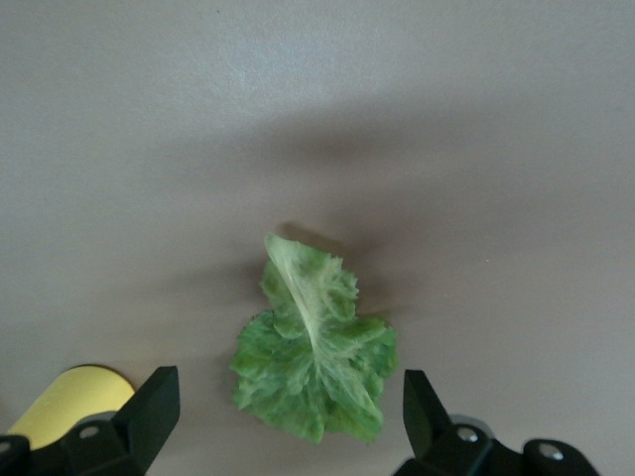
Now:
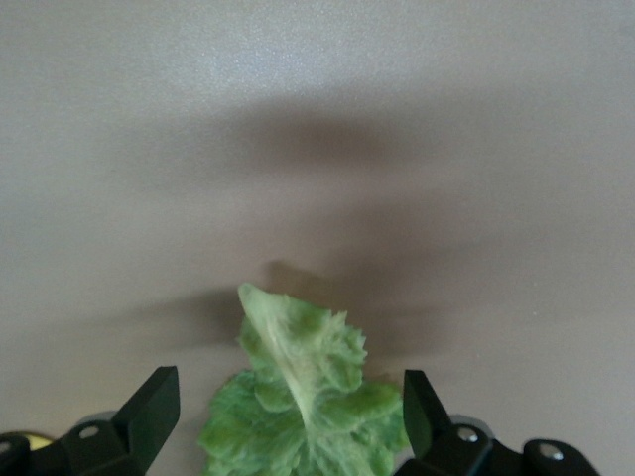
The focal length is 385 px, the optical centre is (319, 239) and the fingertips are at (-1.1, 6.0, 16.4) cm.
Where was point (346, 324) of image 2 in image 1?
[342, 268]
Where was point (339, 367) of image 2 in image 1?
[338, 302]
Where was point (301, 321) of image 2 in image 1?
[308, 262]
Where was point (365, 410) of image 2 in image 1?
[358, 334]
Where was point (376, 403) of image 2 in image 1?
[367, 329]
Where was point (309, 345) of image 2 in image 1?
[314, 281]
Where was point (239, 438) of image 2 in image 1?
[262, 363]
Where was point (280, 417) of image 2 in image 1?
[293, 347]
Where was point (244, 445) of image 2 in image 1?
[266, 368]
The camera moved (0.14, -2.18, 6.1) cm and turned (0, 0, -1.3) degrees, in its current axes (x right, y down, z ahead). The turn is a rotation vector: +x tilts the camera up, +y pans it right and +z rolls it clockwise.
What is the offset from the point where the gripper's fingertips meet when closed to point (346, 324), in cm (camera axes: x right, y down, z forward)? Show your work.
In image 1: (342, 268)
Lens distortion: small
Corrected for the turn = (342, 268) rotated by (0, 0, 1.3) degrees = (341, 269)
Shift in y = 269 - 324 = -55 px
Pixels from centre = 269 - 239 = 30 px
Depth = (focal length × move down - pixels from centre × move ahead) / shift = (385 × (-2.18) - 30 × 6.1) / (-55) = (-839.3 - 183) / (-55) = -1022.3 / (-55) = 18.6 cm
Right of the camera = (x - centre x) × depth / focal length = (346 - 319) × 18.6 / 385 = 1.3 cm
Down from the camera = (y - centre y) × depth / focal length = (324 - 239) × 18.6 / 385 = 4.1 cm
Offset = (right, down, depth) - fingertips = (1.3, 4.1, 18.6) - (-1.1, 6.0, 16.4) = (2.4, -1.9, 2.2) cm
Between the fingers? no
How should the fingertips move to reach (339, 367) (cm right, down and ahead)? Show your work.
In image 1: (338, 302)
Lens distortion: small
Corrected for the turn = (338, 302) rotated by (0, 0, 1.3) degrees = (337, 302)
Shift in y = 302 - 367 = -65 px
Pixels from centre = 302 - 239 = 63 px
Depth = (focal length × move down - pixels from centre × move ahead) / shift = (385 × (-2.18) - 63 × 6.1) / (-65) = (-839.3 - 384.3) / (-65) = -1223.6 / (-65) = 18.8 cm
Right of the camera = (x - centre x) × depth / focal length = (339 - 319) × 18.8 / 385 = 1.0 cm
Down from the camera = (y - centre y) × depth / focal length = (367 - 239) × 18.8 / 385 = 6.3 cm
Offset = (right, down, depth) - fingertips = (1.0, 6.3, 18.8) - (-1.1, 6.0, 16.4) = (2.1, 0.3, 2.4) cm
Between the fingers? no
